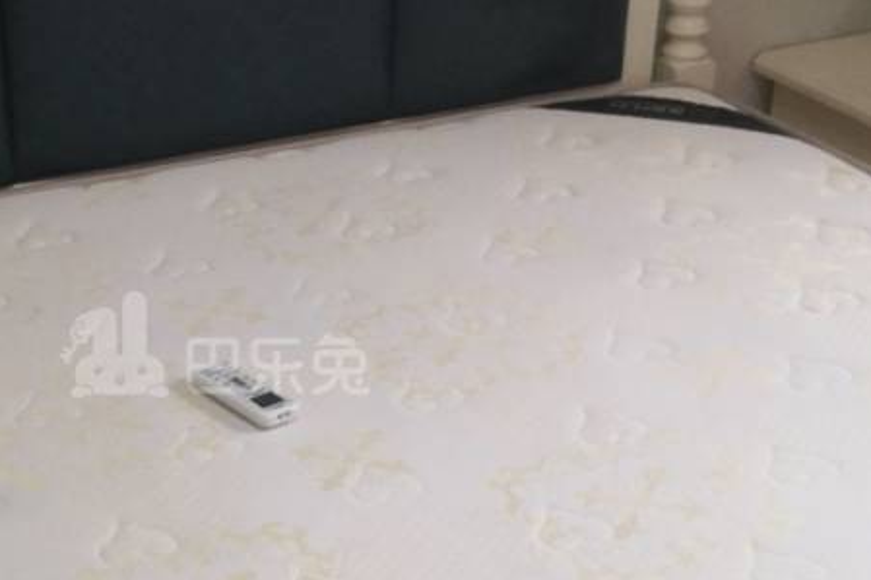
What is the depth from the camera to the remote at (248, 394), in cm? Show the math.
Opposite edges: (196, 370), (289, 422)
True size across the view ≈ 10.6 cm
Apparent size = √((289 - 196)² + (422 - 370)²) = 107 px
Focal length ≈ 1620 px
Distance from the camera = focal length × true size / apparent size = 1620 × 10.6 / 107 = 160.5 cm
